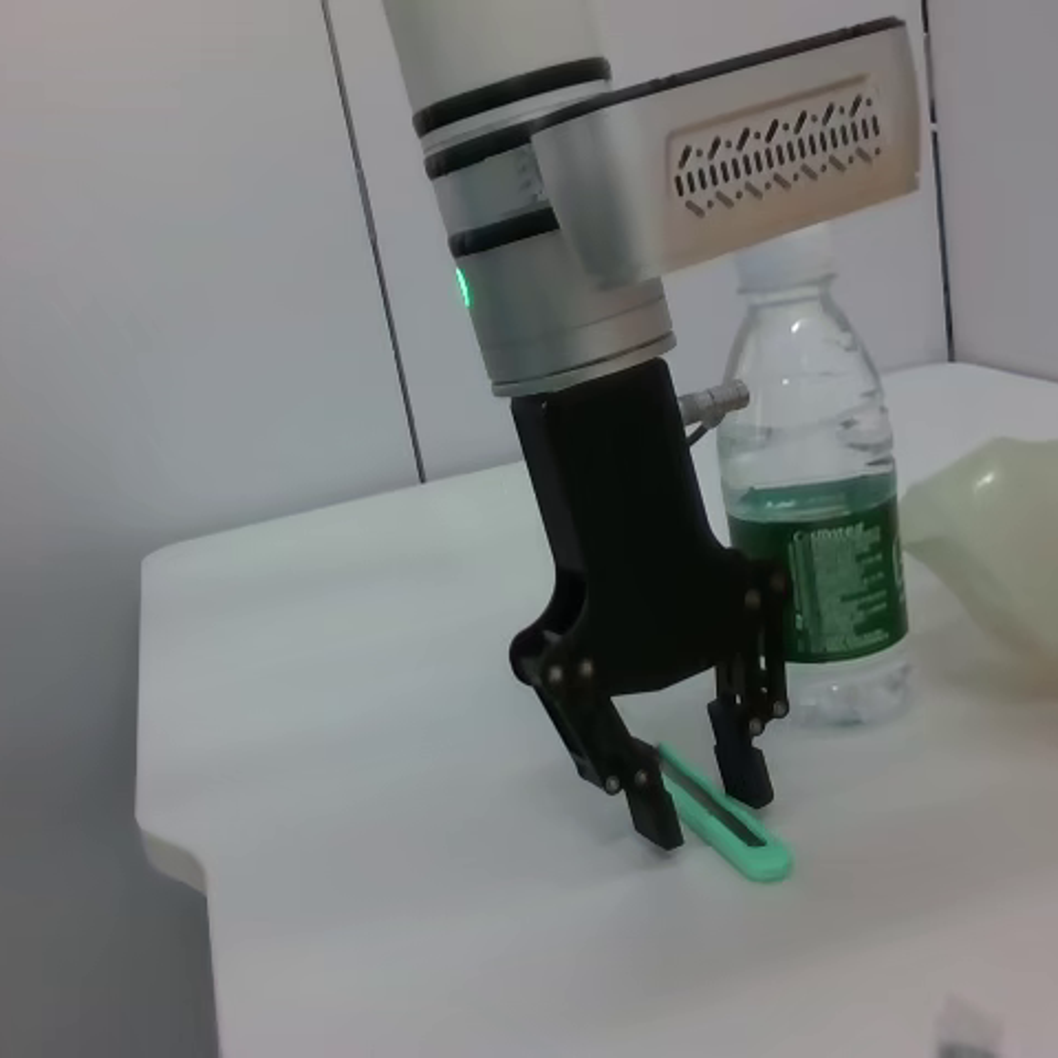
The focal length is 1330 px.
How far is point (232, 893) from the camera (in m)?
0.45
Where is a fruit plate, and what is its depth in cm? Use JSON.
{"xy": [1010, 523], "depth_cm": 56.5}
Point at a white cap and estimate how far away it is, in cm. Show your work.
Position in the image: (801, 258)
Edge pixels: (739, 273), (833, 249)
Size in the image = √((833 − 739)² + (273 − 249)²) = 97 px
Physical size ≈ 3.1 cm
Depth = focal length × physical size / size in the image = 1330 × 3.1 / 97 = 42.5 cm
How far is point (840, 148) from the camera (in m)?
0.34
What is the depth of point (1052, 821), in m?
0.40
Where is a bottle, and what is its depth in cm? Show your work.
Position in the image: (805, 452)
Edge pixels: (723, 488), (896, 468)
Size in the image = √((896 − 723)² + (488 − 468)²) = 174 px
Physical size ≈ 5.8 cm
Depth = focal length × physical size / size in the image = 1330 × 5.8 / 174 = 44.3 cm
